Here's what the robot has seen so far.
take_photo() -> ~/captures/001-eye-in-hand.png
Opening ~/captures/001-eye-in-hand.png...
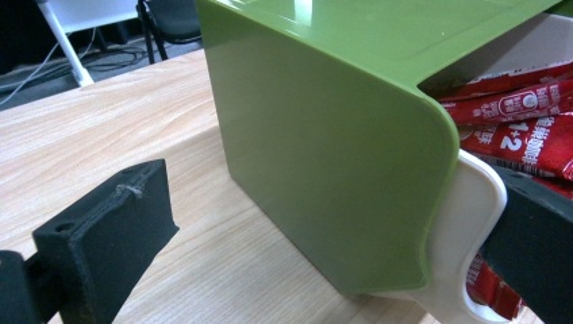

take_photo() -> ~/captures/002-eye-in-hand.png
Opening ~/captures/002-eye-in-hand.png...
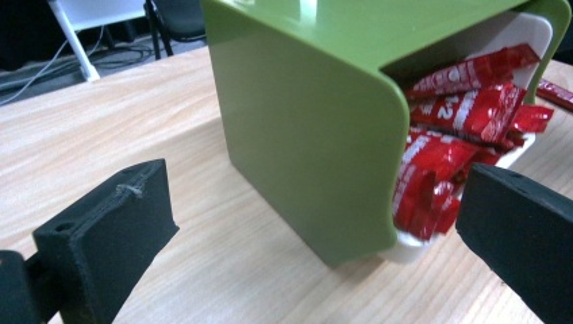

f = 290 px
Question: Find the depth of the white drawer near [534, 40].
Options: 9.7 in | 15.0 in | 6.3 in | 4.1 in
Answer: 6.3 in

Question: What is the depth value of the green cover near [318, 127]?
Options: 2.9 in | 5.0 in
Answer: 5.0 in

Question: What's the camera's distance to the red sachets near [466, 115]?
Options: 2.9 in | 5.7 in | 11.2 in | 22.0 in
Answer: 5.7 in

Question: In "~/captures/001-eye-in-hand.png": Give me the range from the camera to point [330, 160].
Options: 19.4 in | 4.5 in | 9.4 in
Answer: 4.5 in

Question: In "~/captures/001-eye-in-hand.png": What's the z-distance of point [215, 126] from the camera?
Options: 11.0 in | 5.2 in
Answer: 11.0 in

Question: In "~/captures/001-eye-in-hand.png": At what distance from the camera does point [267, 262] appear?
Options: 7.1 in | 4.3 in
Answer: 7.1 in

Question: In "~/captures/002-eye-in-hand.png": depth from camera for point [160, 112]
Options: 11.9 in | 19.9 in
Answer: 11.9 in

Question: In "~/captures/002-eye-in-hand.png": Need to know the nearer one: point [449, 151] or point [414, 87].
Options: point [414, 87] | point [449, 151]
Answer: point [449, 151]

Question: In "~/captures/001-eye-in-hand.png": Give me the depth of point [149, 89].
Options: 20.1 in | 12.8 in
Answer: 12.8 in

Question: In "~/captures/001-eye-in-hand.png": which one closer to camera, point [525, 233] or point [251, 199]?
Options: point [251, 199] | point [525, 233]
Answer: point [525, 233]

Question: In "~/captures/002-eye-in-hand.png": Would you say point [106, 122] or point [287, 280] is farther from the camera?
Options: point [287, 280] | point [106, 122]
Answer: point [106, 122]

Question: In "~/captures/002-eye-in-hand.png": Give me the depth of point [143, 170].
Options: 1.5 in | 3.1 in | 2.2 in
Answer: 3.1 in

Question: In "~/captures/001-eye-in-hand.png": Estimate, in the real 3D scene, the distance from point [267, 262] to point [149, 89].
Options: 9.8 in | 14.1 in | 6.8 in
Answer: 9.8 in

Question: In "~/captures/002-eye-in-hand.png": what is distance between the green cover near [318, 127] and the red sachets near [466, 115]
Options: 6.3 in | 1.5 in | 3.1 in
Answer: 3.1 in

